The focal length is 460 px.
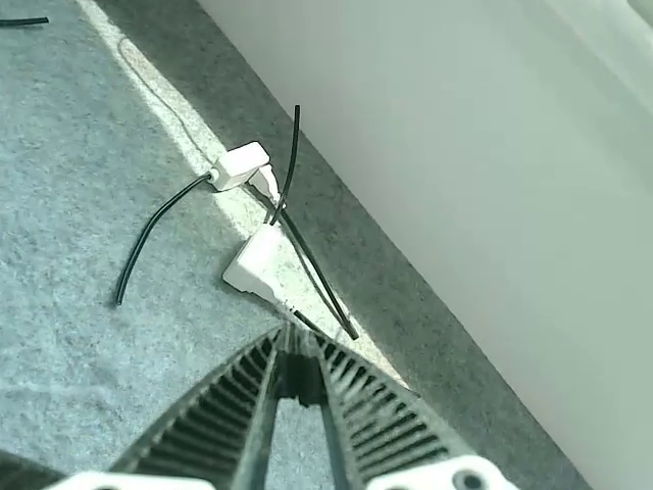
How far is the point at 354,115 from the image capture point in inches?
17.10

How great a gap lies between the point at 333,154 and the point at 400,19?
128 millimetres

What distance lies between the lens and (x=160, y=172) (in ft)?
0.983

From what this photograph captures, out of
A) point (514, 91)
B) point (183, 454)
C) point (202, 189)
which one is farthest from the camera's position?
point (514, 91)

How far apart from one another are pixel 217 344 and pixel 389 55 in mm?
280

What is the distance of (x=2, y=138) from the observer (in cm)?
25.9

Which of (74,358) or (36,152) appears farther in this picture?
(36,152)

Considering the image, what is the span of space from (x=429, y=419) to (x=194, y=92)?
0.314m

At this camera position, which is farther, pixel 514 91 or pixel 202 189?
pixel 514 91

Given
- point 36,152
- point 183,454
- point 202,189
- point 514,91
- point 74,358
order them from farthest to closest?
point 514,91 → point 202,189 → point 36,152 → point 74,358 → point 183,454

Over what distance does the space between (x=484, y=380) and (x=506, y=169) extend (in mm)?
168

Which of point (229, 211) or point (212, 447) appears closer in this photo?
point (212, 447)

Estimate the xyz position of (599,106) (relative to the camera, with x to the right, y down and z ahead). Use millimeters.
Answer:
(174, -93, 308)

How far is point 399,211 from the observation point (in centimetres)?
43.7

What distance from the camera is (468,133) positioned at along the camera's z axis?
1.244 feet

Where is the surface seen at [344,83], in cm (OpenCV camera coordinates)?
(0.6, -15.3, 43.3)

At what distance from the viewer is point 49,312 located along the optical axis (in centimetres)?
23.6

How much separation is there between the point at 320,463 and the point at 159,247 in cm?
16.0

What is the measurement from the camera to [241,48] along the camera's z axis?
0.387 metres

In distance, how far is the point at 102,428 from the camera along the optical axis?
8.91 inches

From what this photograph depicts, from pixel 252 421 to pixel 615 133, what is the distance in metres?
0.316

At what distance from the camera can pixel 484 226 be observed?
404 mm

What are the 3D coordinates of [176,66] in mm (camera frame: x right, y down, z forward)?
(-120, -133, 342)
